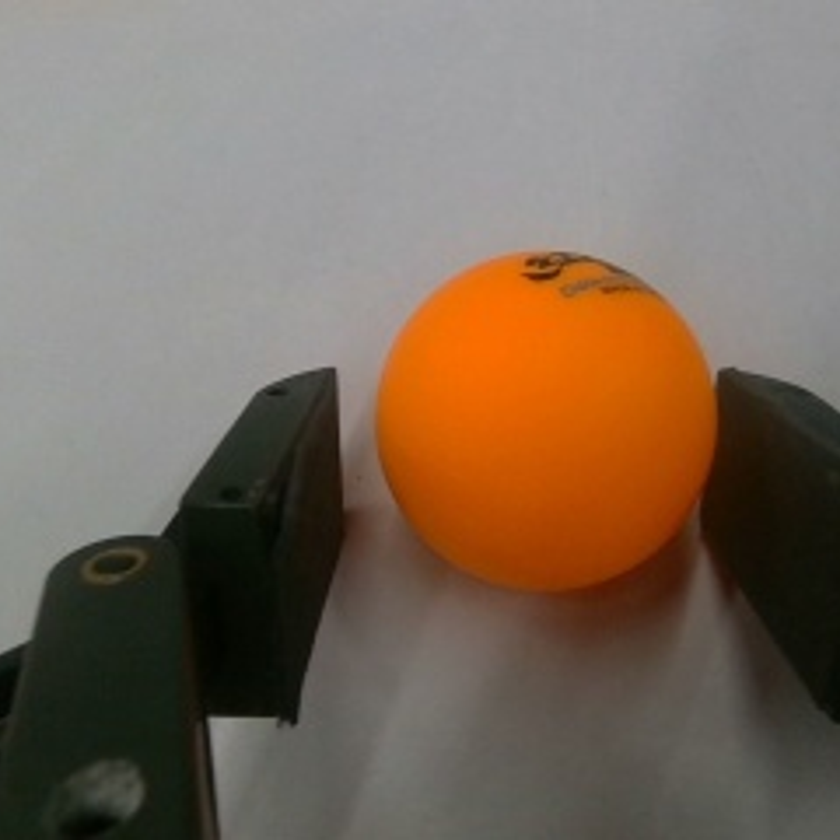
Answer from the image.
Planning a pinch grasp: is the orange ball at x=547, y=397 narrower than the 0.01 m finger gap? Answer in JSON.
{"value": false}
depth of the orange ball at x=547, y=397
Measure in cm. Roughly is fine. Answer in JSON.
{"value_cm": 7}
